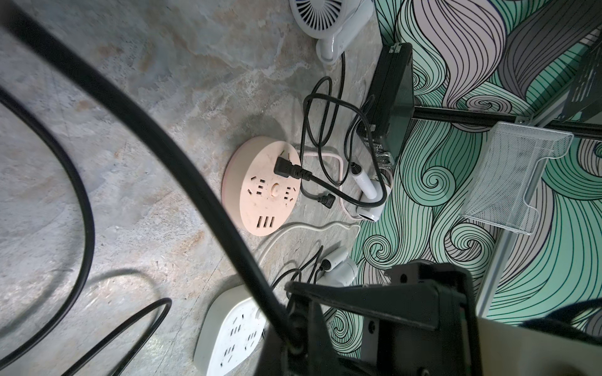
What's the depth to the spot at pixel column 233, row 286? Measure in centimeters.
27.9 centimeters
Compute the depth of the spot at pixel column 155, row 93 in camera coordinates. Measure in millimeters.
150 millimeters
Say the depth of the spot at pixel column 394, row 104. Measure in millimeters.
466 millimeters
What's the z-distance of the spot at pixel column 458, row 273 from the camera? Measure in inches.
5.2 inches
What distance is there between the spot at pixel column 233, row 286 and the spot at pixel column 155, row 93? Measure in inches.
8.9 inches
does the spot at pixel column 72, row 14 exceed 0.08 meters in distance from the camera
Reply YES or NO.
YES
